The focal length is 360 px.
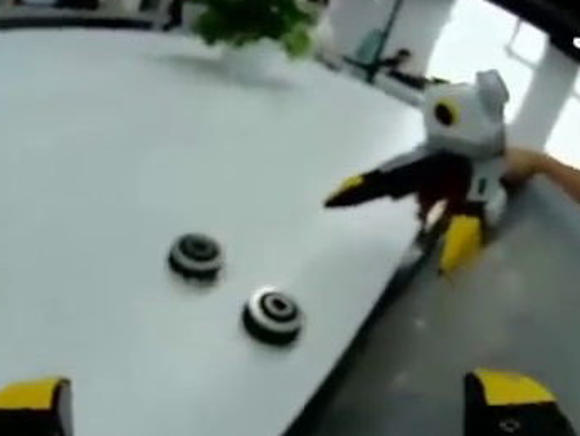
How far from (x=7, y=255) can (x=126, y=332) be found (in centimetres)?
11.6

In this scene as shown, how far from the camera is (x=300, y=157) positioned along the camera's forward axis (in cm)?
55.9

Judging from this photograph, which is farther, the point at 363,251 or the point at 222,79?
the point at 222,79

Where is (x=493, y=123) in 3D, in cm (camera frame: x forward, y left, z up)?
(26.3, -17.5, 7.9)

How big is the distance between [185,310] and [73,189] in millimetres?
174

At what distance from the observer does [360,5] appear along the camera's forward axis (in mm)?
4539

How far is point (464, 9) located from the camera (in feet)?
13.172

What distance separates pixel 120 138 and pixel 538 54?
5399mm

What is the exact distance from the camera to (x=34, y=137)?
0.346 m

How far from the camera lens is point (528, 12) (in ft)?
11.728

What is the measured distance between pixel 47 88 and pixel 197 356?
1.731 feet

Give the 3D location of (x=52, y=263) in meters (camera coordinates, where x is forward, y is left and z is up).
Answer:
(0.223, 0.176, -0.035)

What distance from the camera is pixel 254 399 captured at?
203 mm

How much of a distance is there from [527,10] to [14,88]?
5621 mm

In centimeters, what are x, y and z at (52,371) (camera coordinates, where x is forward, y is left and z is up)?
(16.1, 13.6, -9.1)

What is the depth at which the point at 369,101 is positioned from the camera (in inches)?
51.61

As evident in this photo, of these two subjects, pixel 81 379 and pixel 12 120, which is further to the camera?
pixel 12 120

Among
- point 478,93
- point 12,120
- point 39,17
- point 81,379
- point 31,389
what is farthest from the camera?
point 39,17

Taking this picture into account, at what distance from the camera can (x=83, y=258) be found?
241 millimetres

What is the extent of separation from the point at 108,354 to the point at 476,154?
0.324 metres

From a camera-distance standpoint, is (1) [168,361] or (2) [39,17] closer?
(1) [168,361]

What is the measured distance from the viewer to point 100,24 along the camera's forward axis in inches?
83.58

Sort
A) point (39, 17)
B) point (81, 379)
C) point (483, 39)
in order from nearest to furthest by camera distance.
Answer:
1. point (81, 379)
2. point (39, 17)
3. point (483, 39)
